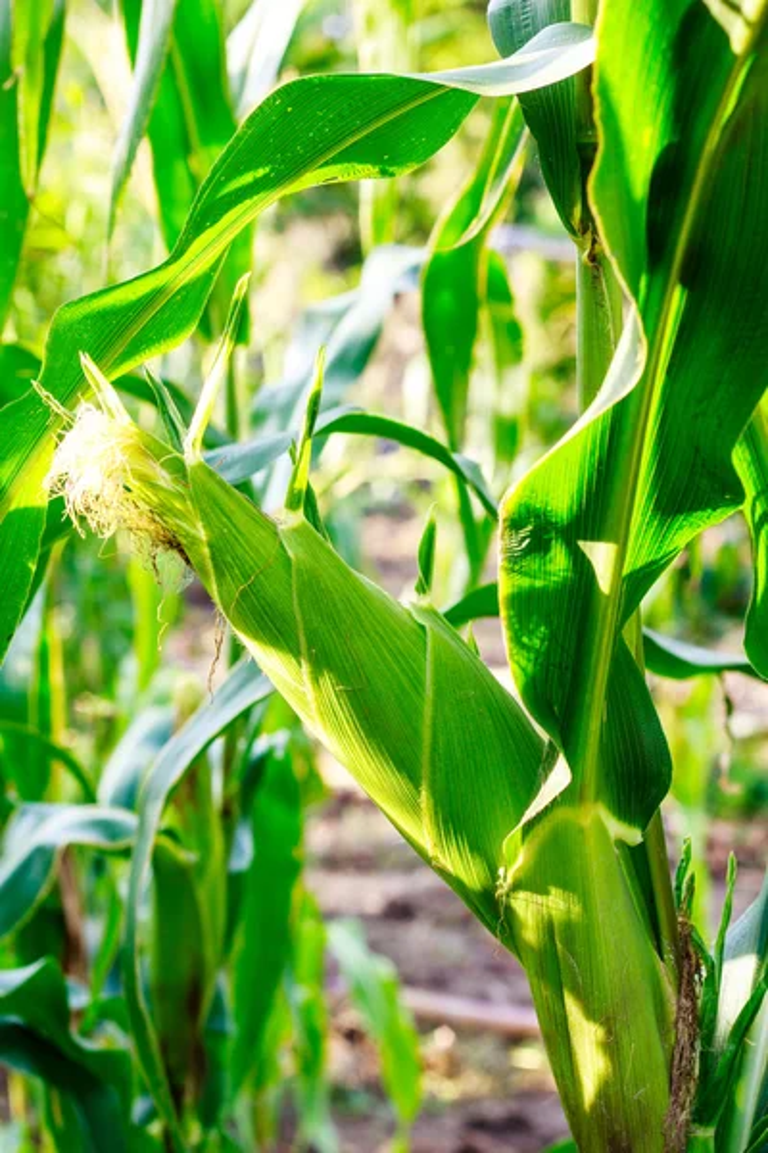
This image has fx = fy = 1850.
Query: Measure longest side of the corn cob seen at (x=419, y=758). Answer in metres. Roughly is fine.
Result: About 0.29 m.
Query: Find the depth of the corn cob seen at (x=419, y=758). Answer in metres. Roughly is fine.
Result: About 0.57 m.
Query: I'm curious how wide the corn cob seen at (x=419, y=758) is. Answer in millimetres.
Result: About 52 mm.
